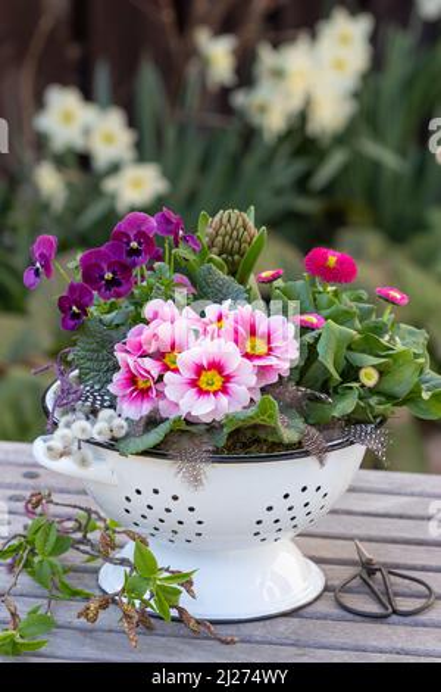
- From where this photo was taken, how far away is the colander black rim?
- 101.4 cm
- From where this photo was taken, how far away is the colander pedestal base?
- 108.5 cm
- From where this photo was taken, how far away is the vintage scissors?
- 111.1 cm
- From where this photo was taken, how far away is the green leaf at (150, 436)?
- 100.9 cm
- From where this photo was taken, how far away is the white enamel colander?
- 104.0 cm
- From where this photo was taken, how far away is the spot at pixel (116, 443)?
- 102.5 cm
